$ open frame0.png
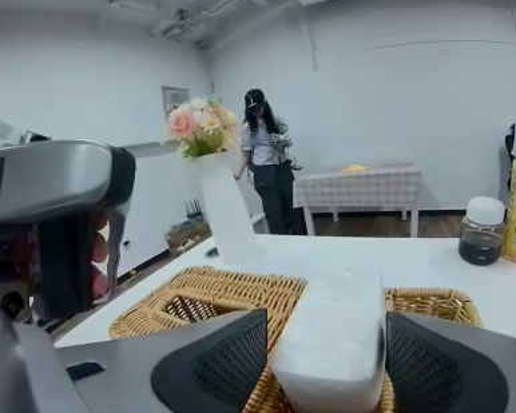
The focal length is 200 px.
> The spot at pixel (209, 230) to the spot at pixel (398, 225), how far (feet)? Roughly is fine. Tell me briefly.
That's roughly 8 feet.
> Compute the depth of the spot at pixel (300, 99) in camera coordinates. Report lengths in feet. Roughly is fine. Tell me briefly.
8 feet from the camera.
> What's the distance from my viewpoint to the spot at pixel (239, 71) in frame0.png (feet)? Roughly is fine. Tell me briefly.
Its depth is about 9 feet.
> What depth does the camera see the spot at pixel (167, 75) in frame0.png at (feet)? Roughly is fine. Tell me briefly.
It's roughly 8 feet from the lens.
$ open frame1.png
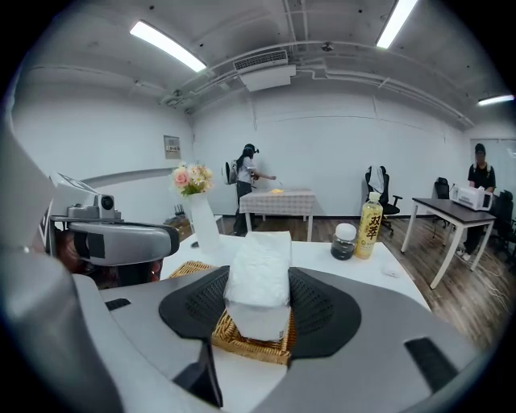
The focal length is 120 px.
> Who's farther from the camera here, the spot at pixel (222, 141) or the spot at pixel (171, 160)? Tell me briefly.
Farther: the spot at pixel (222, 141)
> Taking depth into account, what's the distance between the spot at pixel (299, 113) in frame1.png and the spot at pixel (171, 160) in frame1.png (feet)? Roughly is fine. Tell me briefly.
Straight line: 10 feet.
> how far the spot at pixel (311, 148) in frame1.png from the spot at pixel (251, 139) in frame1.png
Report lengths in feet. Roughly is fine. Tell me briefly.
The distance is about 4 feet.
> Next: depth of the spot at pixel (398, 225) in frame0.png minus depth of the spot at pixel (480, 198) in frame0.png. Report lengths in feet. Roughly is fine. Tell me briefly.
6 feet, approximately.
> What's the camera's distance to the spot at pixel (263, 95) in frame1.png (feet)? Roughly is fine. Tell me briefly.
It's 7 feet away.
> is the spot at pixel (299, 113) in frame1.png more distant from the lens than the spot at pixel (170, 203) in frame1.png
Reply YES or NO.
NO
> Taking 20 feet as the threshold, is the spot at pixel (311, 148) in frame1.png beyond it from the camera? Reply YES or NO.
NO
